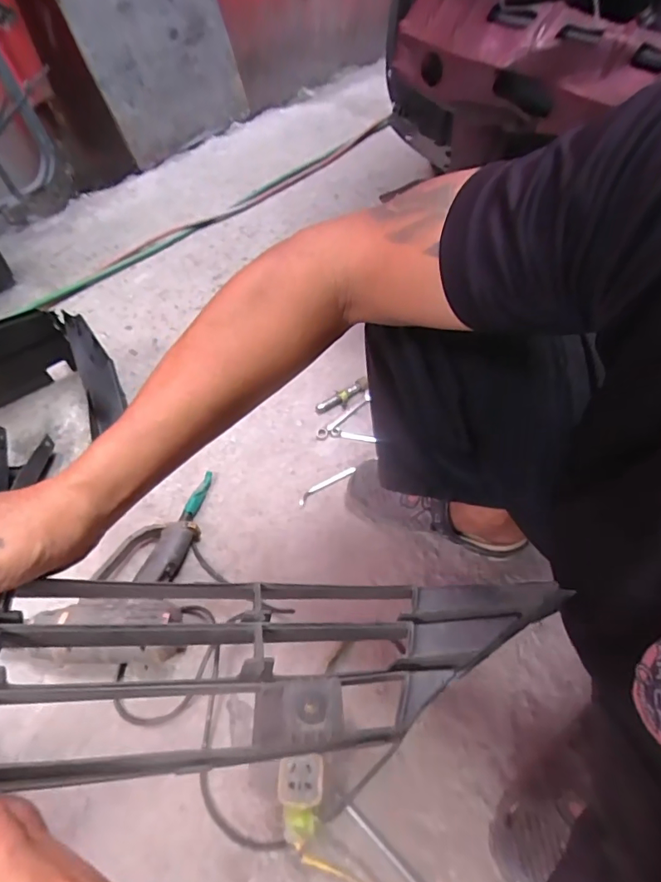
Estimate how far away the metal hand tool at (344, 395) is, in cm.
86.2
